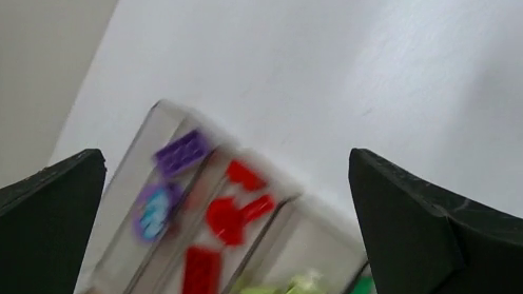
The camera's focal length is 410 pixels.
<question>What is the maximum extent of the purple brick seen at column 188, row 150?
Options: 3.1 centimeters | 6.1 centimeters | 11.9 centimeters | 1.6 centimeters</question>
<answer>6.1 centimeters</answer>
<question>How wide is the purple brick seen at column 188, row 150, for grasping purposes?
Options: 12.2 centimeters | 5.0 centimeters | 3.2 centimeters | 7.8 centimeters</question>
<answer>3.2 centimeters</answer>
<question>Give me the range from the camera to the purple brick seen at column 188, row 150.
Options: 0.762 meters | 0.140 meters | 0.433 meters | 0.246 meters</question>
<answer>0.433 meters</answer>
